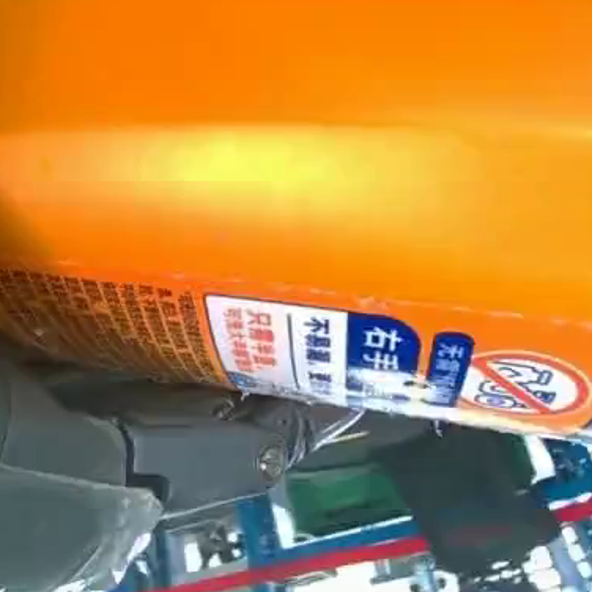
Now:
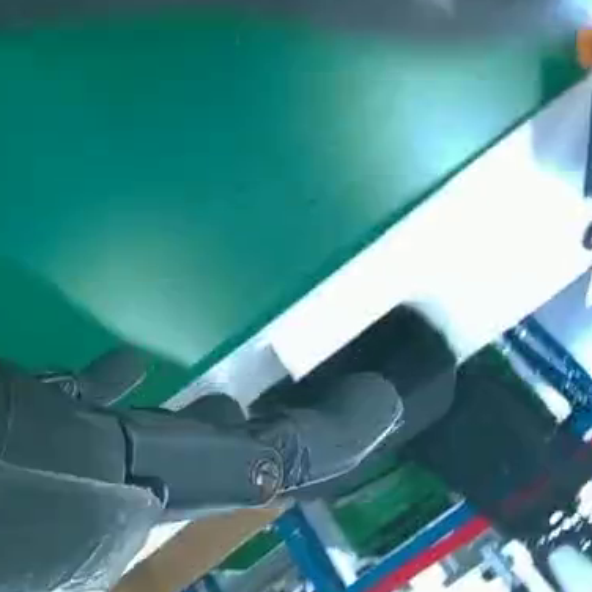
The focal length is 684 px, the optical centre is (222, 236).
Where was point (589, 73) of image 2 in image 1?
out of view
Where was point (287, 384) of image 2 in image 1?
hidden
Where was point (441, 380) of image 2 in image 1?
hidden
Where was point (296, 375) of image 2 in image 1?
hidden
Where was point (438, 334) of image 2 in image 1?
hidden
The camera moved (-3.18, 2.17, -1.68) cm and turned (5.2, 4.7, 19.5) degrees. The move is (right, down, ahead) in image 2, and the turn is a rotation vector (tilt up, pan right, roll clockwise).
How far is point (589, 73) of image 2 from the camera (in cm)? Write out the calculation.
In image 1: out of view, so can't triangulate
Depth by eye ≈ 73.1 cm
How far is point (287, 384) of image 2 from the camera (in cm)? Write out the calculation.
In image 1: hidden, so can't triangulate
Depth by eye ≈ 90.7 cm
